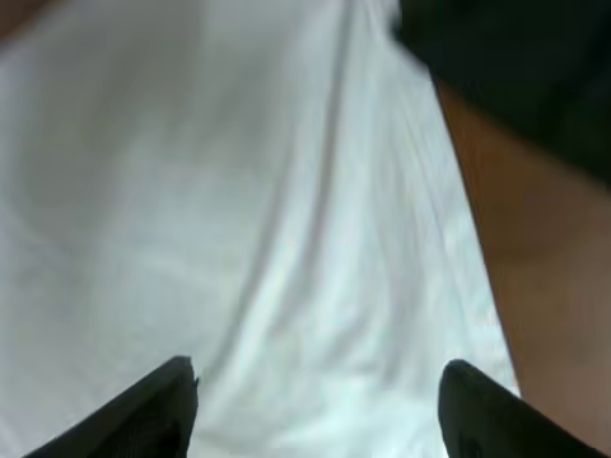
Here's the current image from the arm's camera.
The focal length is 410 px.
Which side of the fingers is the white cloth at 189,195 on, and how far over in centimetres? No need to be exact. Number only. Use signs: + is right.
Answer: -10
For this image, determine the depth of the white cloth at 189,195. Measure in centimetres. No need to be exact. Number only.
Answer: 30
